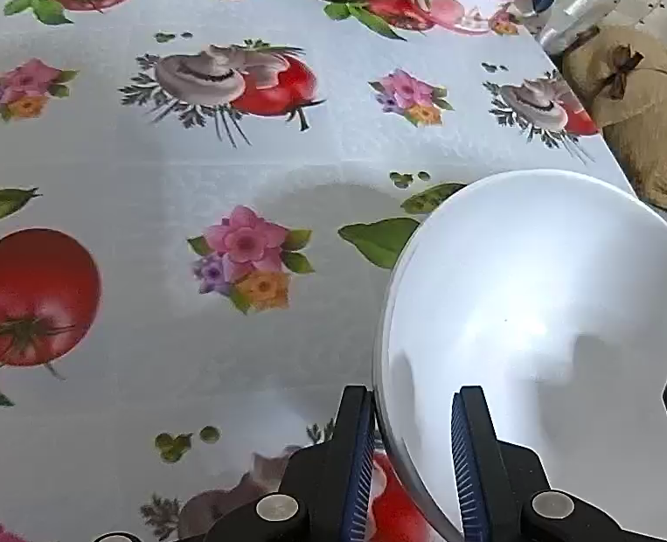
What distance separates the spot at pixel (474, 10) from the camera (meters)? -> 0.389 m
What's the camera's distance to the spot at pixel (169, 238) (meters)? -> 0.242 m
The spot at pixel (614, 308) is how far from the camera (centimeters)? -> 15.7 cm
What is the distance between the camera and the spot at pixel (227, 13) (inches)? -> 13.6 in
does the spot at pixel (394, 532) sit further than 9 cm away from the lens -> yes
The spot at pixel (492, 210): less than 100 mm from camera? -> no
